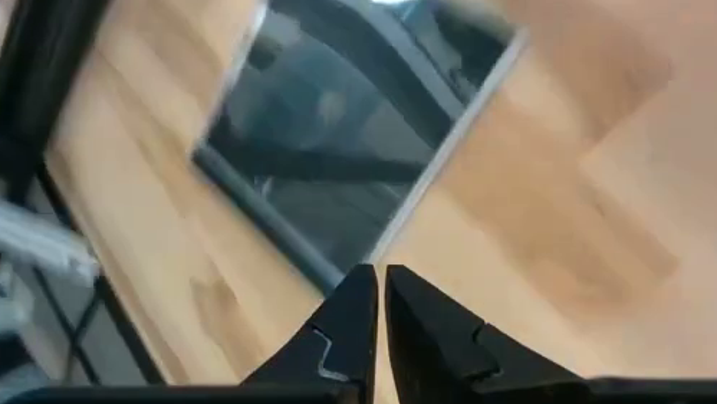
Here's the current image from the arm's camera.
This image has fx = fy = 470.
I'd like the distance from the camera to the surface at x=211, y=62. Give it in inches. I'd estimate 10.2 in.
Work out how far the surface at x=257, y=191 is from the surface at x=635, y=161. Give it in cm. Around 17.2 cm, point to point.
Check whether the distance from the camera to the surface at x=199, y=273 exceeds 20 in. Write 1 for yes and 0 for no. 0
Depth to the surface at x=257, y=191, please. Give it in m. Its depth is about 0.249 m.
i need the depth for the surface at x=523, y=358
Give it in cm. Approximately 6.3 cm.
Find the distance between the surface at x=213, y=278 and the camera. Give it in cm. It's roughly 27.4 cm from the lens.
